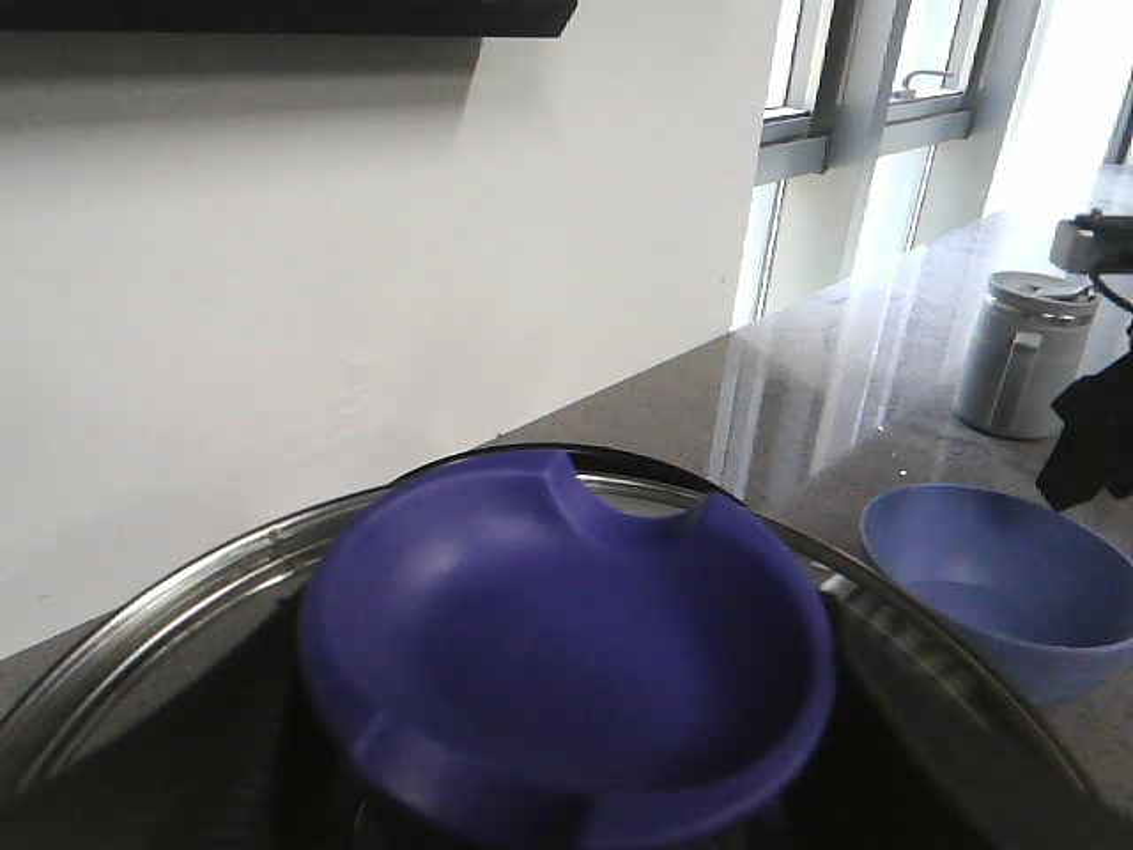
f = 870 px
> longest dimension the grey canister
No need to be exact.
The real-world length of the grey canister comes to approximately 14 cm.
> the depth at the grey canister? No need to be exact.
The range from the camera to the grey canister is 70 cm.
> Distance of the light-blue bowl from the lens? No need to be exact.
From where the picture was taken, the light-blue bowl is about 51 cm away.
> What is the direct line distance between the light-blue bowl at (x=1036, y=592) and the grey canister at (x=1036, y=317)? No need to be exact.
The 3D distance between the light-blue bowl at (x=1036, y=592) and the grey canister at (x=1036, y=317) comes to 28 cm.
